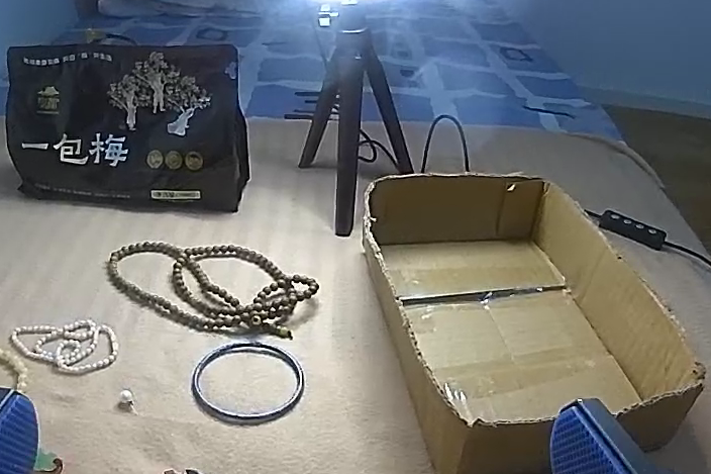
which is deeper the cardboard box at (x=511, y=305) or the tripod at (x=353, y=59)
the tripod

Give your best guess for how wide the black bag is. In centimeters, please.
approx. 14.8 centimeters

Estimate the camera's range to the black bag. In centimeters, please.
approx. 57.2 centimeters

